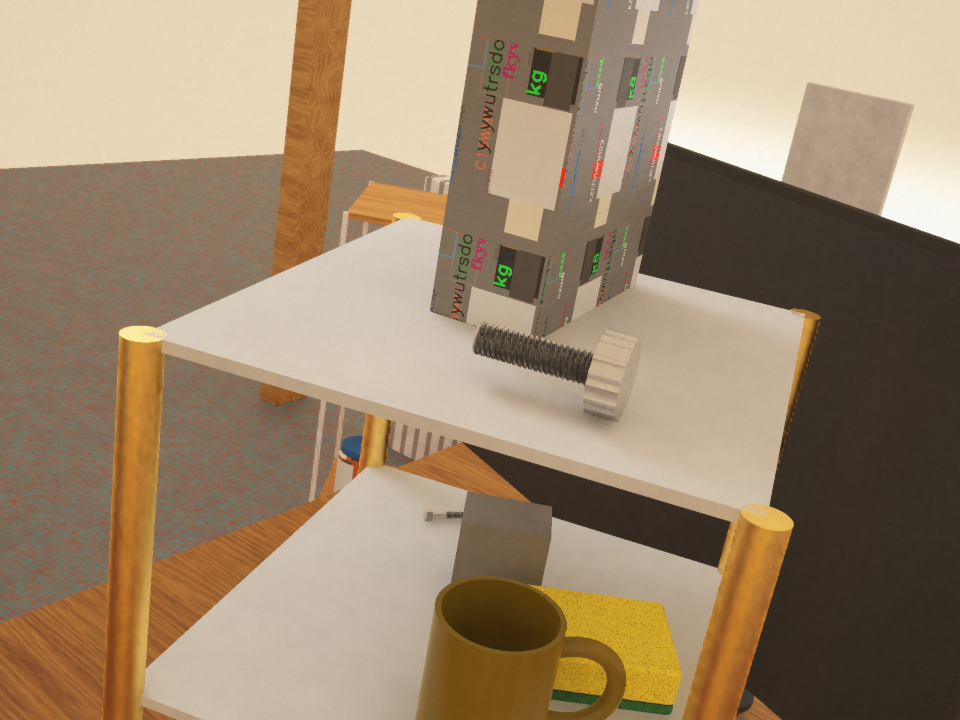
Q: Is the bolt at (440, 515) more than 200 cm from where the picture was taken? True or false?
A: false
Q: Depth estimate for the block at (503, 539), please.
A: 65.2 cm
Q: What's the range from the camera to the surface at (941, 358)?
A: 68.3 cm
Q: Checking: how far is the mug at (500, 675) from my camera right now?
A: 49.9 cm
